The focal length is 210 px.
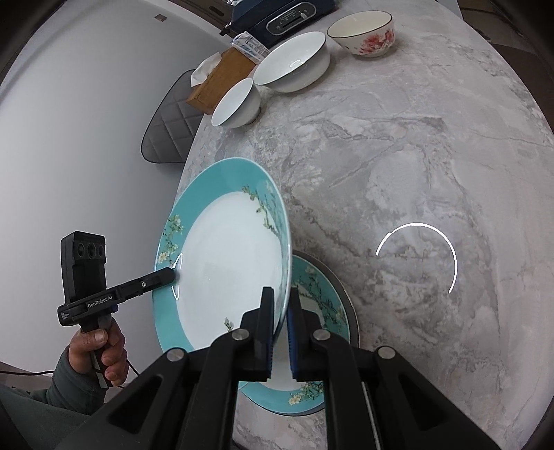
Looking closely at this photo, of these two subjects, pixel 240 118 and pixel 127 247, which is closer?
pixel 240 118

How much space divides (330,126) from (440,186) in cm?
16.8

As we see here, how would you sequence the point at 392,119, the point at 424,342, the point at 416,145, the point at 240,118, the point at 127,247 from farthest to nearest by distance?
1. the point at 127,247
2. the point at 240,118
3. the point at 392,119
4. the point at 416,145
5. the point at 424,342

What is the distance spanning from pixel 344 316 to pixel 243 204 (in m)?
0.13

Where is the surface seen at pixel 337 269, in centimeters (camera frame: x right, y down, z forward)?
(6.3, 3.2, 21.2)

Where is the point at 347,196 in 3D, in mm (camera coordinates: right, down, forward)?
(78, -46, 221)

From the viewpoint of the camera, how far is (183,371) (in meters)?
0.06

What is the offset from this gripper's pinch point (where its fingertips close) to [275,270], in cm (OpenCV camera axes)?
(-0.2, -1.4, 2.1)

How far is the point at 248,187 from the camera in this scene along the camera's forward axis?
0.574 ft

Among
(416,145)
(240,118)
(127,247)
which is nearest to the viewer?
(416,145)

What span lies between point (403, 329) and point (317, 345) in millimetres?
135

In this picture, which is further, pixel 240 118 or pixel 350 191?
pixel 240 118

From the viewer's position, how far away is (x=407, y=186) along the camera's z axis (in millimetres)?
178

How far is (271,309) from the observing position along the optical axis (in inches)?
3.80

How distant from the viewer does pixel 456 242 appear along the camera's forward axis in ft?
0.45

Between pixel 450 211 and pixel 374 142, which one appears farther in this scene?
pixel 374 142

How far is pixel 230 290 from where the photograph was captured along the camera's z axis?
17.4cm

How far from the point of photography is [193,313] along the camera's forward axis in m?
0.20

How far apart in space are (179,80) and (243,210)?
99.5cm

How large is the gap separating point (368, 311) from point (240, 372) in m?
0.15

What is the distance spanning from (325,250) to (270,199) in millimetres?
105

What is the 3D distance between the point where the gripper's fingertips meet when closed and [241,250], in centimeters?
6.0

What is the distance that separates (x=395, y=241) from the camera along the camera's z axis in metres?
0.18

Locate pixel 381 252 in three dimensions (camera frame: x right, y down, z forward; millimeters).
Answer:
(101, 13, 184)

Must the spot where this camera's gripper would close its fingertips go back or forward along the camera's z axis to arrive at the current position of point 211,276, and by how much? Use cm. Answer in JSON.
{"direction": "forward", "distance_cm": 6.5}

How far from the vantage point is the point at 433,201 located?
158 millimetres

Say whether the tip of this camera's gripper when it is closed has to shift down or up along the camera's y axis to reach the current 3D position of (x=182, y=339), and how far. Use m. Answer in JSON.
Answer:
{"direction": "down", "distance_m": 0.074}
